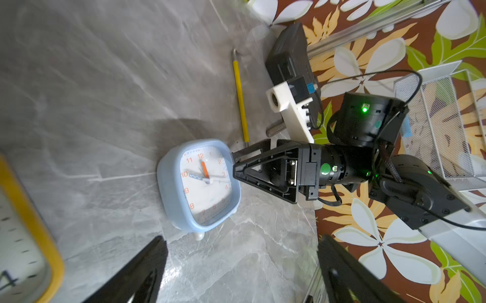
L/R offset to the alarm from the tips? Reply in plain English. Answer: Probably 4.4 cm to the left.
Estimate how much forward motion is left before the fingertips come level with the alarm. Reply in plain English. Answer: 9.1 cm from the fingertips.
